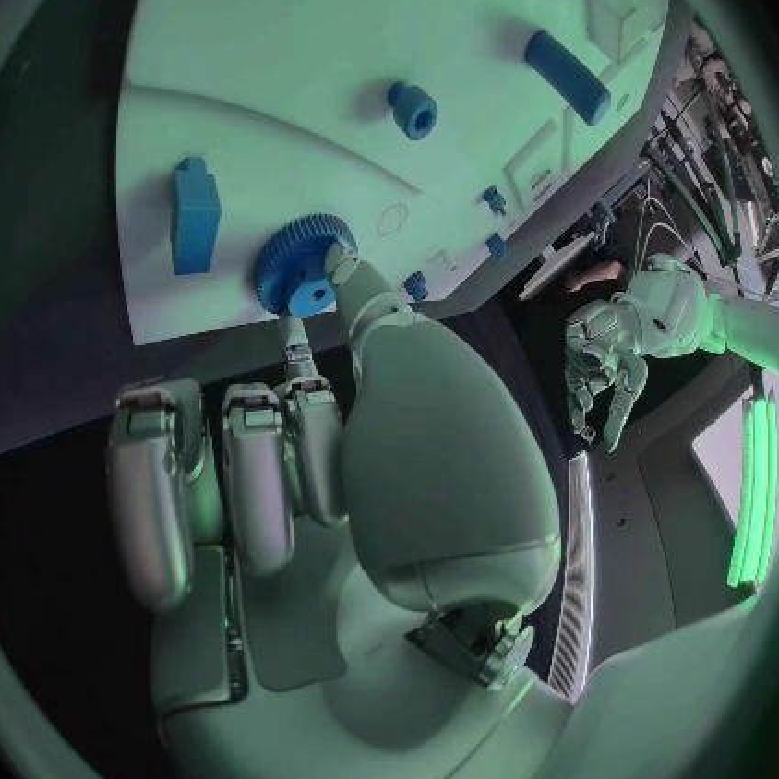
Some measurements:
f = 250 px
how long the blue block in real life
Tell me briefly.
Maybe 3.0 centimeters.
